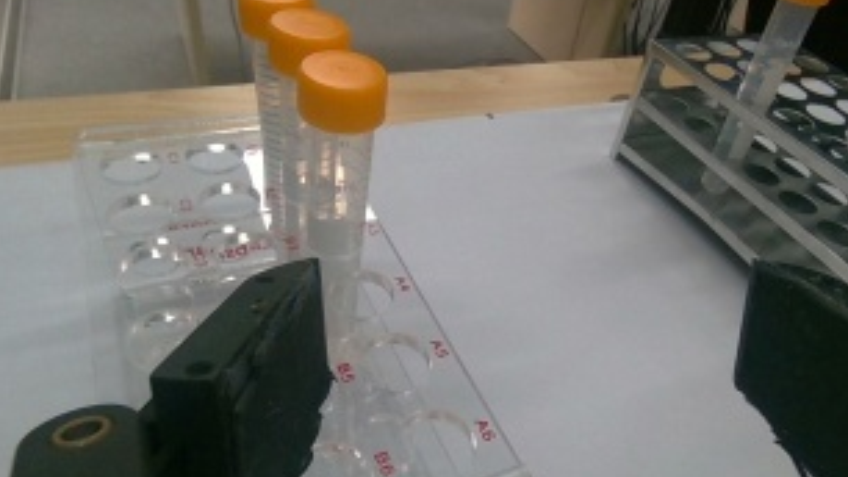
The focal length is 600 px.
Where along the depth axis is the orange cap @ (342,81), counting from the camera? 13.4cm
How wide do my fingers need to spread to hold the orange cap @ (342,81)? 1.9cm
